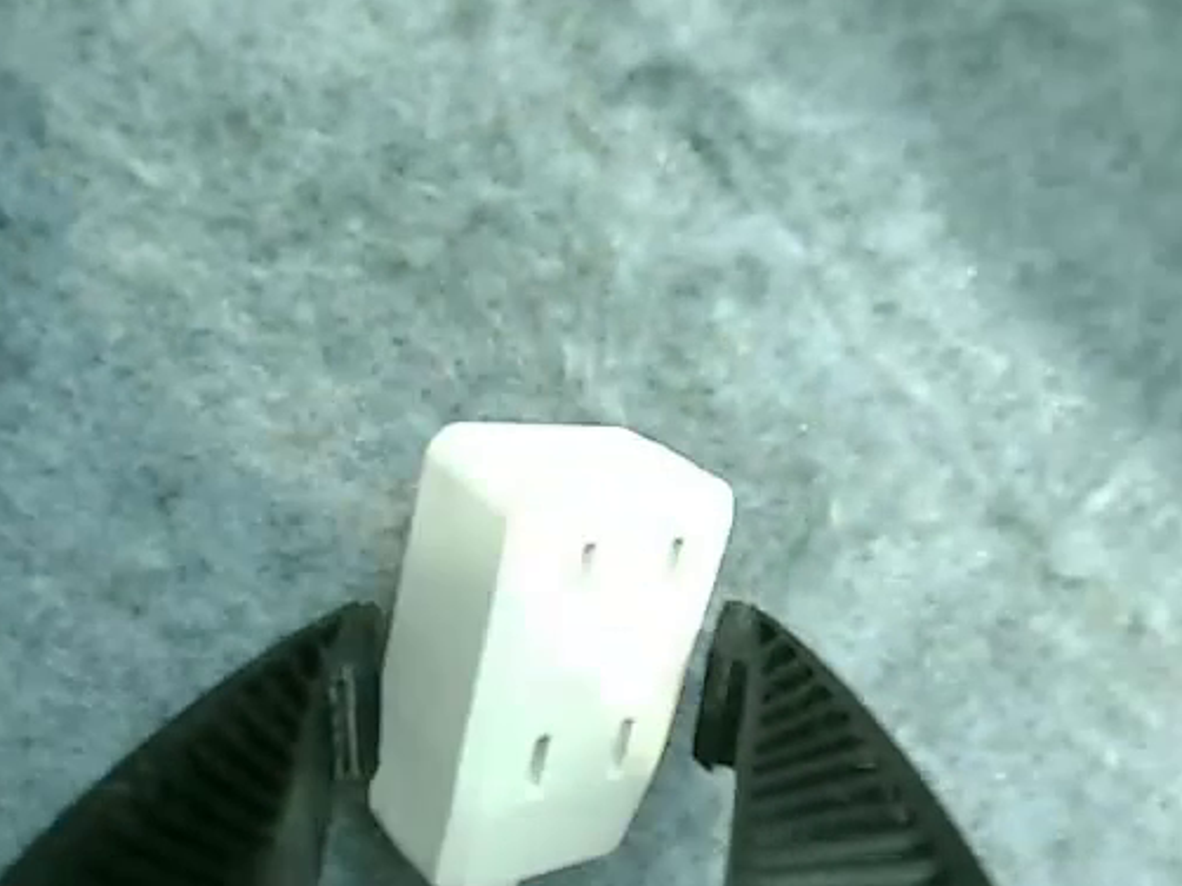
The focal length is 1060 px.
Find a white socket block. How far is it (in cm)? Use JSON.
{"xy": [568, 545], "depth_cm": 10.0}
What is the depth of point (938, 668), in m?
0.14
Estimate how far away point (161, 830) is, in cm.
8.4
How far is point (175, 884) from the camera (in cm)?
8.0
